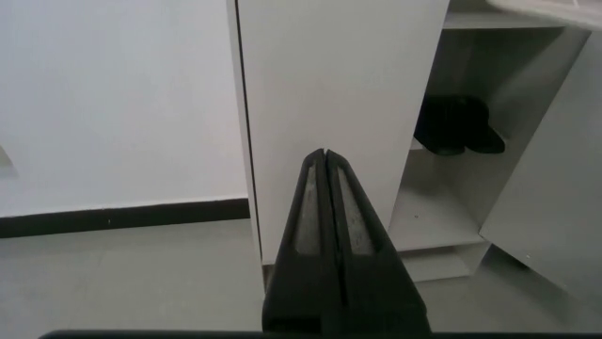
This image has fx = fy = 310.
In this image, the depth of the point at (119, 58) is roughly 55 cm.
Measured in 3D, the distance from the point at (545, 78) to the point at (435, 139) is 18 cm.
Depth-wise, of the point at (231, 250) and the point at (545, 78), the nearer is the point at (545, 78).
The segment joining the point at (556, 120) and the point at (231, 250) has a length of 68 cm.
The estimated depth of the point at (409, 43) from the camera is 37 cm.
